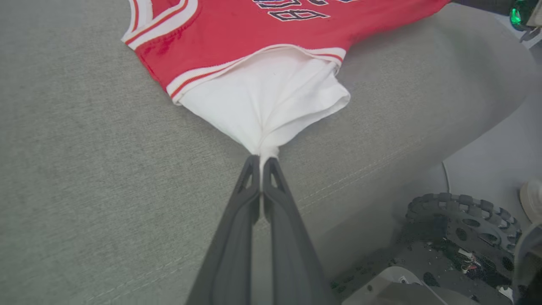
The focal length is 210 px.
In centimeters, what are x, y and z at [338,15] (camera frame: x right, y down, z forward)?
(8.4, -16.2, 25.4)

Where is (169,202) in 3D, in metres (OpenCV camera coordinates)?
(-0.076, 0.043, 0.156)

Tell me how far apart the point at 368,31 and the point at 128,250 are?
1.025ft

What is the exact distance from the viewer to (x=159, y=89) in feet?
0.60

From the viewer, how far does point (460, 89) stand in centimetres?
27.2

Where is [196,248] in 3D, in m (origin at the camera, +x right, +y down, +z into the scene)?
(-0.054, 0.076, 0.151)

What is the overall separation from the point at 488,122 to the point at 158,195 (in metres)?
0.44

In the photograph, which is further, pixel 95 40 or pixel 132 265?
pixel 95 40

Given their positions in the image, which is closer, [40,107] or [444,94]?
[40,107]

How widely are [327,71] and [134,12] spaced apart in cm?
21.7

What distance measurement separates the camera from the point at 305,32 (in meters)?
0.23

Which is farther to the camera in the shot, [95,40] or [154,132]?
[95,40]

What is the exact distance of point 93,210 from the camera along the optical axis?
0.466ft

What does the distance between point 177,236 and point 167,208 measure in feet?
0.07

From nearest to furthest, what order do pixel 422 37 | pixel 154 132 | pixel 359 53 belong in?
pixel 154 132, pixel 359 53, pixel 422 37

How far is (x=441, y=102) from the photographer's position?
10.00 inches

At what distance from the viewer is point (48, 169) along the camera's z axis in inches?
5.64

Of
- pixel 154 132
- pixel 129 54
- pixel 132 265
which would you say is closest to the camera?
pixel 132 265

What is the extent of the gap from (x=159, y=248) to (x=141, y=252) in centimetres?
1.2

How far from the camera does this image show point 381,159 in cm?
21.7

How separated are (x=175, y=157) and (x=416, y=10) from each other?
33.7 centimetres

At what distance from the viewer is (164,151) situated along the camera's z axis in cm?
16.6

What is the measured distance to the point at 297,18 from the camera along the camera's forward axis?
243 mm
